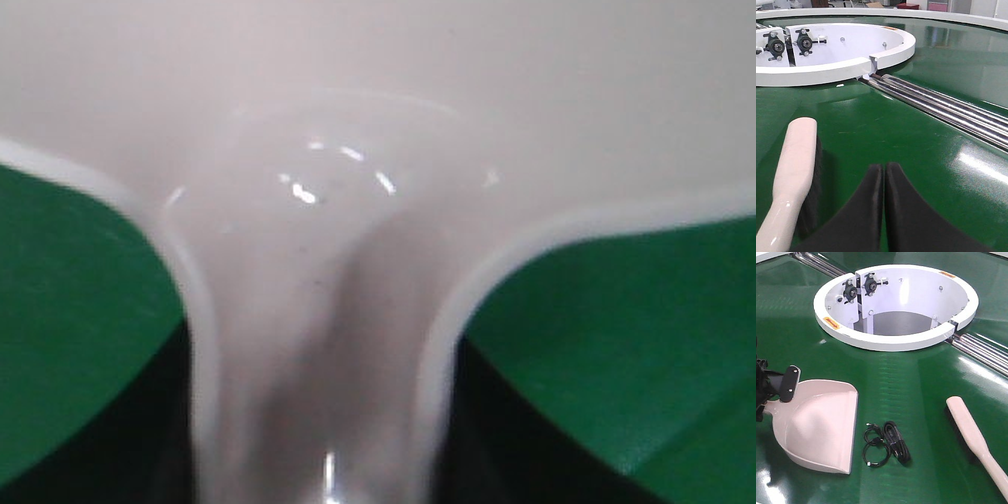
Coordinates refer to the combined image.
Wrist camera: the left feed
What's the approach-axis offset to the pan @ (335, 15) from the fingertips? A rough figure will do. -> 3 cm
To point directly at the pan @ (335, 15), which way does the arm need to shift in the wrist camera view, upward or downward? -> up
